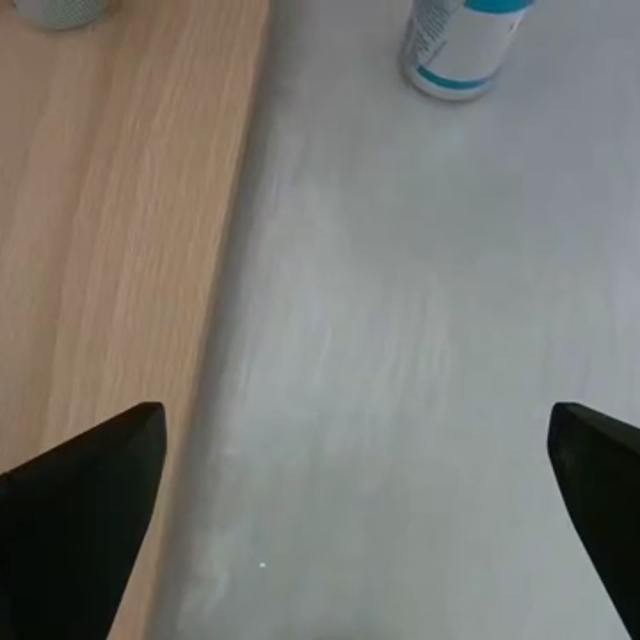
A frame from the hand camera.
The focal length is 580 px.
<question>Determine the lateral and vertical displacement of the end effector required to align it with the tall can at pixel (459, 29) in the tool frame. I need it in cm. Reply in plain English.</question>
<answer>Move 5.9 cm to the right and 9.2 cm up.</answer>
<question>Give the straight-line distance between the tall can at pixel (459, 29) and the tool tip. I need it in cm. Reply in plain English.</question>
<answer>Something like 21.5 cm.</answer>
